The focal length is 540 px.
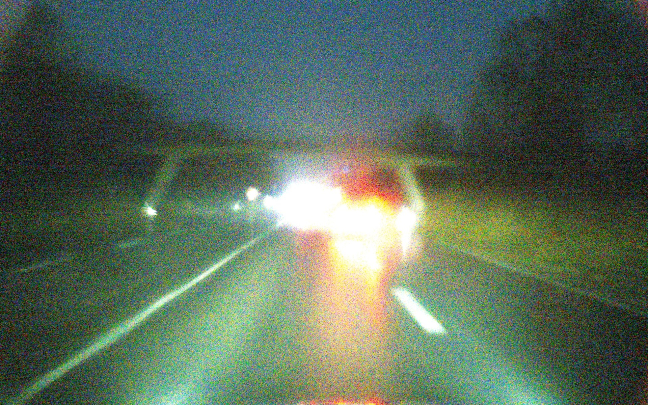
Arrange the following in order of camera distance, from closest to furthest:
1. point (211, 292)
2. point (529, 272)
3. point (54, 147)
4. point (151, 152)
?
1. point (211, 292)
2. point (529, 272)
3. point (54, 147)
4. point (151, 152)

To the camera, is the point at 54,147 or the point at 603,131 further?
the point at 54,147

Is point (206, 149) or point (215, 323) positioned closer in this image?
point (215, 323)

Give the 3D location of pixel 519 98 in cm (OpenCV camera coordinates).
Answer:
(918, -464, 2630)

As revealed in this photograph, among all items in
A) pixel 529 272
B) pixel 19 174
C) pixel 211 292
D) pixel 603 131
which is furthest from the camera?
pixel 19 174

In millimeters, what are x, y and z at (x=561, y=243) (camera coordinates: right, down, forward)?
(8105, 1467, 19002)

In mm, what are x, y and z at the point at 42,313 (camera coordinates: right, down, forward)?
(-3746, 1417, 7109)

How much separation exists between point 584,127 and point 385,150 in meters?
20.7

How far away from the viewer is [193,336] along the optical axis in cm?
623

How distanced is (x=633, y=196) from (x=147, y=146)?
3766cm

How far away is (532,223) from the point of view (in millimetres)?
25126

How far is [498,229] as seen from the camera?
26.8 meters

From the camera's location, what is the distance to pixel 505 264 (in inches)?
580

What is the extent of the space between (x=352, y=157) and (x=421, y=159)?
5.96 metres

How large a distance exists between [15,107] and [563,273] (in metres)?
28.7

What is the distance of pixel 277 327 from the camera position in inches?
267

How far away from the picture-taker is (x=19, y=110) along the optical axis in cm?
2949

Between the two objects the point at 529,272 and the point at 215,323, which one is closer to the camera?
the point at 215,323

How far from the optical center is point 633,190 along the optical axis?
63.6ft

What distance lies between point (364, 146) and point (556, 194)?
21203 mm

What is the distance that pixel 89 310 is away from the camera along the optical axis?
7.38 m

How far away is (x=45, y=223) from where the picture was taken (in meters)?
25.9

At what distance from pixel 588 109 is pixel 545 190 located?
13.6 feet
